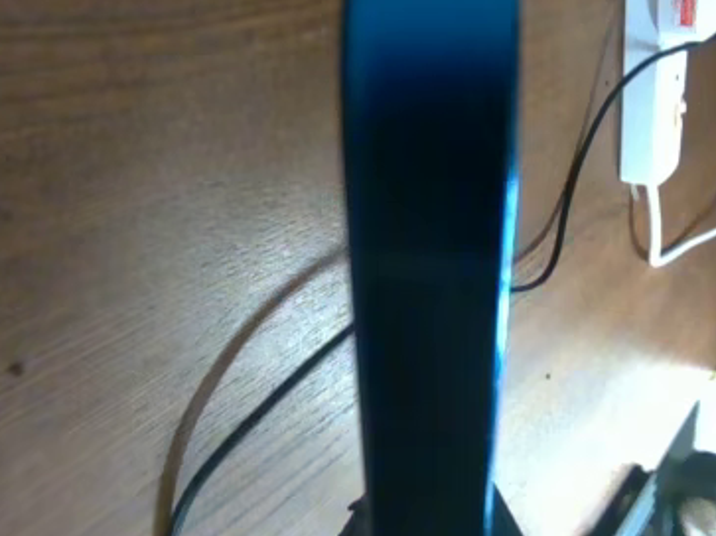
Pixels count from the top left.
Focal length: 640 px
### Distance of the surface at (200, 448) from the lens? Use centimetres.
I'd say 23.3 centimeters.

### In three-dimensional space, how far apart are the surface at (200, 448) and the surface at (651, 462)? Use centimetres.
They're about 60.6 centimeters apart.

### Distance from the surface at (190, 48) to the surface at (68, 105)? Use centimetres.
About 4.0 centimeters.

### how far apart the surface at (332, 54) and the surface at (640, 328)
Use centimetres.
It's about 42.5 centimeters.

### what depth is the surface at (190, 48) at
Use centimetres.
Looks like 20.1 centimeters.

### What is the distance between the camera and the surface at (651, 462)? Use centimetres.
I'd estimate 67.5 centimeters.

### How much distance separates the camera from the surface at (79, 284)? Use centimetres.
Roughly 19.3 centimeters.

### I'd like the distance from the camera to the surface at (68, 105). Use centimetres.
The depth is 18.1 centimeters.

